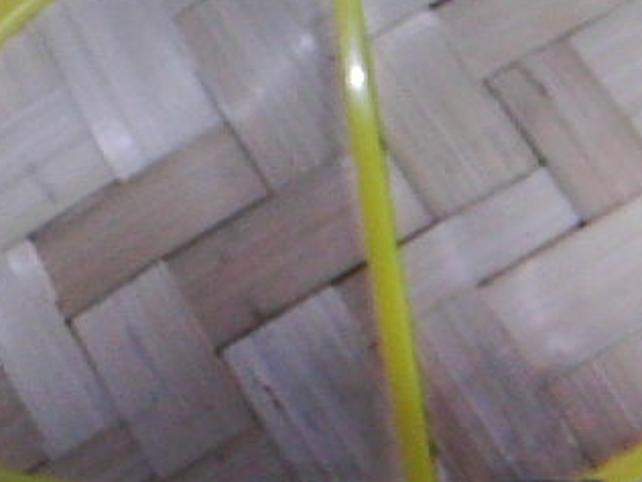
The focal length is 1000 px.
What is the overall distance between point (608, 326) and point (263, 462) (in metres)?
0.049

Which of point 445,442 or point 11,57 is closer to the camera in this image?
point 445,442

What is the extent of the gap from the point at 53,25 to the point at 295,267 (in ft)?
0.172

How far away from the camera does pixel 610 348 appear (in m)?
0.130

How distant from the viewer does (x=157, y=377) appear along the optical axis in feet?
0.443

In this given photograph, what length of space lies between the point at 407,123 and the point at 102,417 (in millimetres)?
57

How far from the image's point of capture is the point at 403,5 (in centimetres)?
14.6

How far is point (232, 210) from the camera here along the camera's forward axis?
0.457 feet

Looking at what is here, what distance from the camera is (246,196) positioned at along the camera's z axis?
0.140m

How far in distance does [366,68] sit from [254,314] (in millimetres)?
38

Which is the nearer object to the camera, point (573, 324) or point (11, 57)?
point (573, 324)

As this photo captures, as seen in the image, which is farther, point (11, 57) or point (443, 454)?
point (11, 57)

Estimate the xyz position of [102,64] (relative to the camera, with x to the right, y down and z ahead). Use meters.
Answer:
(-0.031, -0.025, 0.150)

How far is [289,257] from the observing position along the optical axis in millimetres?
137

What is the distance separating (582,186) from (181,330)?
0.190 ft

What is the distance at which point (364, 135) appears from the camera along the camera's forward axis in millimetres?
138

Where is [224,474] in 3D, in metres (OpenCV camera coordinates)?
(-0.012, 0.030, 0.131)

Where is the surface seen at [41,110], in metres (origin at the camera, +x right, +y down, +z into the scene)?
(-0.040, -0.018, 0.150)

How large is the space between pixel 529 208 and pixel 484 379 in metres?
0.024

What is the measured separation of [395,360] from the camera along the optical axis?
13.0 cm

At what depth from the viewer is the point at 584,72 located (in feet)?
0.463
